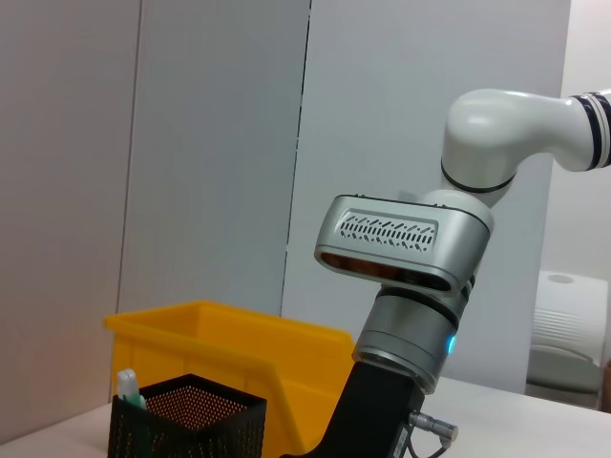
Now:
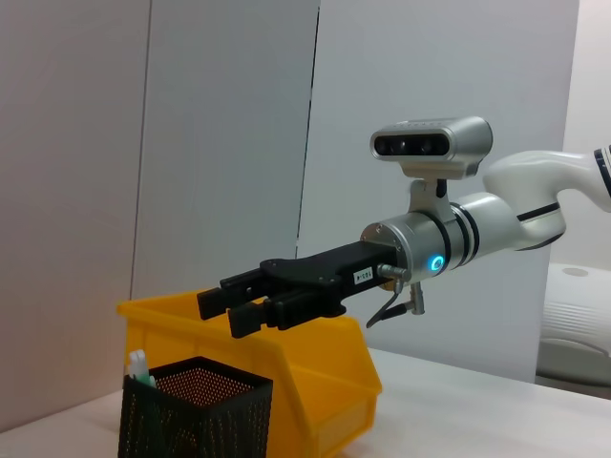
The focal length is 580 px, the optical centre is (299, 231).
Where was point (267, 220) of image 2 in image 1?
[257, 230]
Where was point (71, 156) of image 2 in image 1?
[57, 165]
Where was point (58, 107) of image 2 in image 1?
[44, 116]
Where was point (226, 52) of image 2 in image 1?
[216, 60]
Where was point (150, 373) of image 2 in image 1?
[140, 393]
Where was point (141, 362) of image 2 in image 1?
[132, 382]
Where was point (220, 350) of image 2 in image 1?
[210, 367]
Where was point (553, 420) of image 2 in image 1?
[545, 433]
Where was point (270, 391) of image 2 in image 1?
[264, 411]
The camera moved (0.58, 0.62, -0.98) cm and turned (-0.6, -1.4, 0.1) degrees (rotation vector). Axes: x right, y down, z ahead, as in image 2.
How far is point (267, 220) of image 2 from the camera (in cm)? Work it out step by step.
Same point in image 1: (257, 230)
Lens distortion: small
With the camera's turn undone = (257, 230) rotated by (0.6, 1.4, -0.1) degrees = (271, 224)
Parallax in x = 271 - 267 = 4 px, too small to triangulate
Estimated depth ≈ 90.7 cm
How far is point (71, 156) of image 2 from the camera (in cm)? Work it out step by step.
Same point in image 1: (57, 165)
Lens distortion: small
With the camera's turn undone = (57, 165) rotated by (0.6, 1.4, -0.1) degrees = (73, 160)
Parallax in y = 160 - 156 = 4 px, too small to triangulate
Estimated depth ≈ 56.1 cm
